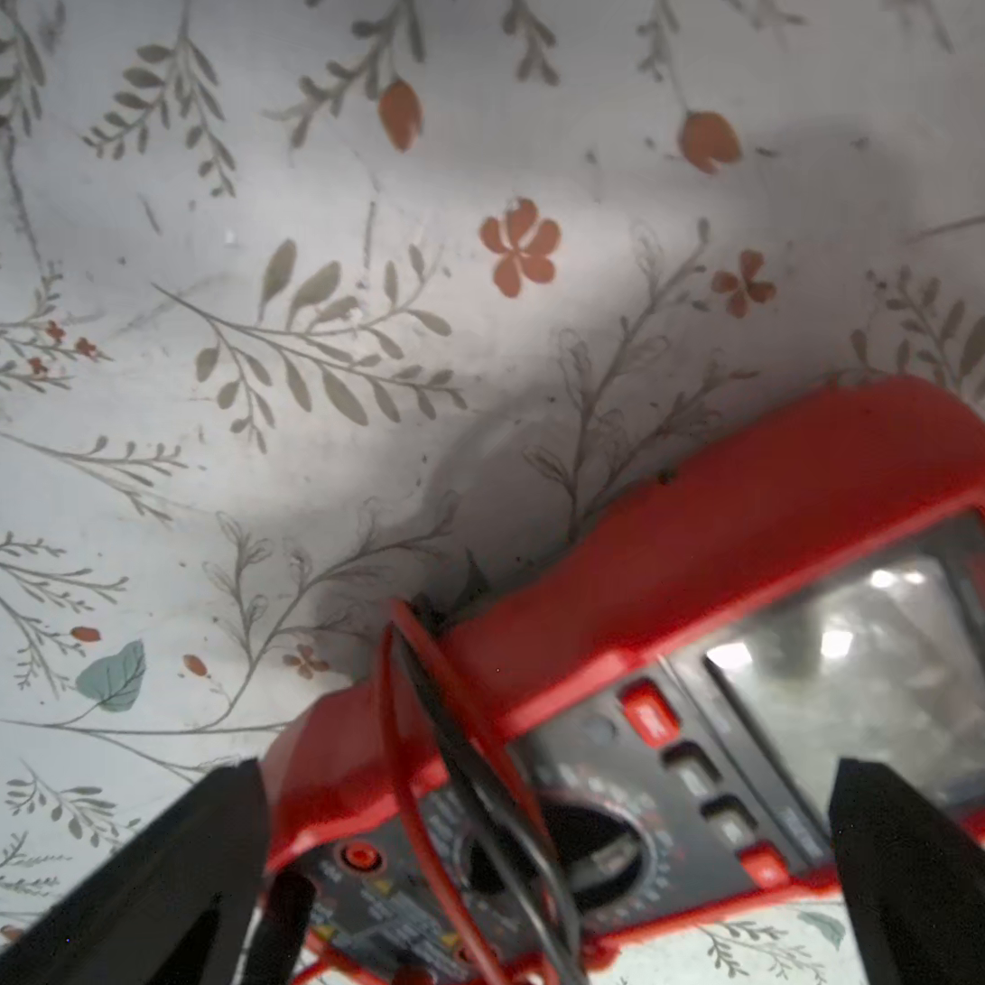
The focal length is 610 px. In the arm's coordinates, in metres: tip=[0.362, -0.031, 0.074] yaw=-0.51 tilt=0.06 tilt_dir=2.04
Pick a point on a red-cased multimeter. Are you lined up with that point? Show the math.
Red-cased multimeter: at (803, 607)
Where the gripper would land: (543, 723)
Offset right in the image: about 0.041 m
Offset up in the image: about 0.025 m
Image right, in the arm's axes = (cos(yaw), sin(yaw)) = (cos(-0.51), sin(-0.51)) = (0.873, -0.488)
Image up, in the arm's axes = (-sin(yaw), cos(yaw)) = (0.488, 0.873)
Move = offset right * image right + offset up * image up = 0.041 * (0.873, -0.488) + 0.025 * (0.488, 0.873) = (0.048, 0.002) m
New position = tip + move = (0.362, -0.031) + (0.048, 0.002) = (0.410, -0.029) m
Length of the move = sqrt(0.048^2 + 0.002^2) = 0.048 m
Lined up (within 0.02 m)? 0.048 >= 0.02, so no
